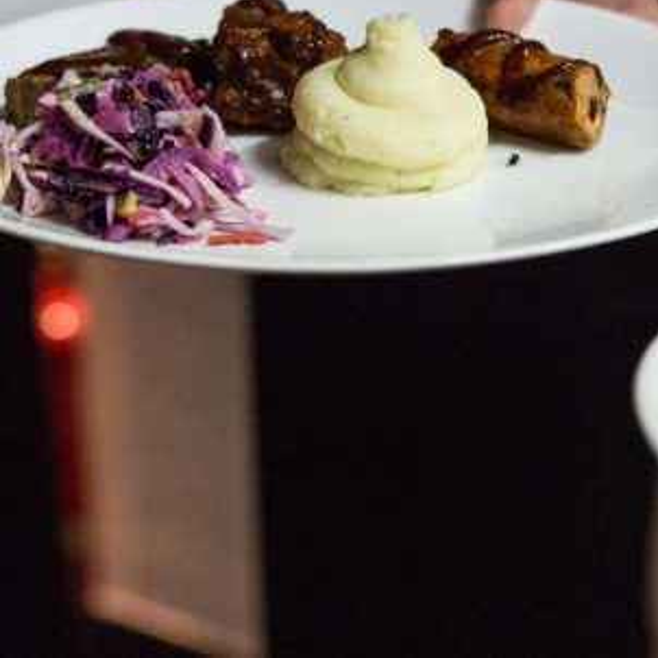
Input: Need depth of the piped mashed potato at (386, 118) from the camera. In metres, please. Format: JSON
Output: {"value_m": 0.770}
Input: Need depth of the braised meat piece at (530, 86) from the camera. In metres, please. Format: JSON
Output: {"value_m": 0.793}
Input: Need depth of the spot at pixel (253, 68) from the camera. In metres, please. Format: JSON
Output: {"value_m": 0.809}
